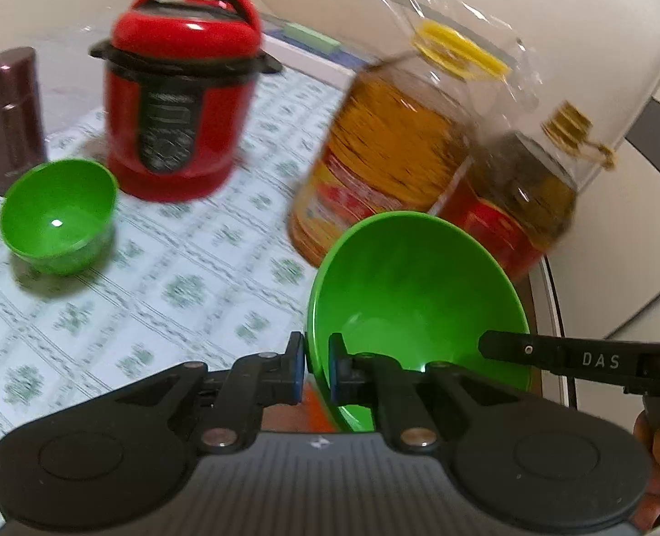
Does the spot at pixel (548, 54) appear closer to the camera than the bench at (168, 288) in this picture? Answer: no
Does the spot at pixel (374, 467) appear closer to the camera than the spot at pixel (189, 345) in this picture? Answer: yes
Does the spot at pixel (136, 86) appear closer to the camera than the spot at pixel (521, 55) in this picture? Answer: yes
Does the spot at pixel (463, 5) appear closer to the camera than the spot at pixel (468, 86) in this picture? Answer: no
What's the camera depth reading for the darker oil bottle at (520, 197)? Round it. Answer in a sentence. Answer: The depth is 32 centimetres.
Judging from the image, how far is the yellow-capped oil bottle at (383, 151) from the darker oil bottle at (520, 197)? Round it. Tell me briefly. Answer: Estimated: 16 centimetres.
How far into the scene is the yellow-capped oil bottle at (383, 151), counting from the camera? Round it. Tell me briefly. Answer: Approximately 34 centimetres.
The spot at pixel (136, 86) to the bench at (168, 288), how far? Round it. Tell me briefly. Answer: 23 centimetres or so.
